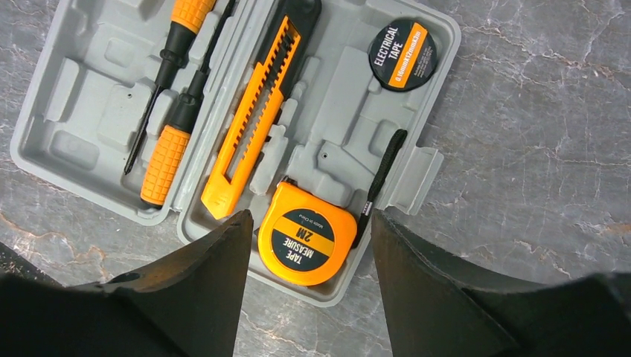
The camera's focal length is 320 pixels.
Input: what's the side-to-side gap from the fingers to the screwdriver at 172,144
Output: Left by 9 cm
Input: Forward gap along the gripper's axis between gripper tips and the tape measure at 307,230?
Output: 2 cm
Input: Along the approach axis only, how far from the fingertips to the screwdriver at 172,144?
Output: 7 cm
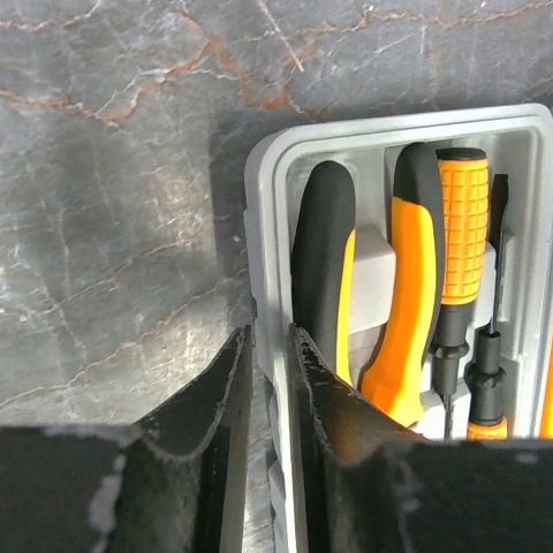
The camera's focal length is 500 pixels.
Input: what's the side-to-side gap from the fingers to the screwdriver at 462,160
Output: Right by 7 cm
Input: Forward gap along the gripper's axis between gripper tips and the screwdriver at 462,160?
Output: 6 cm
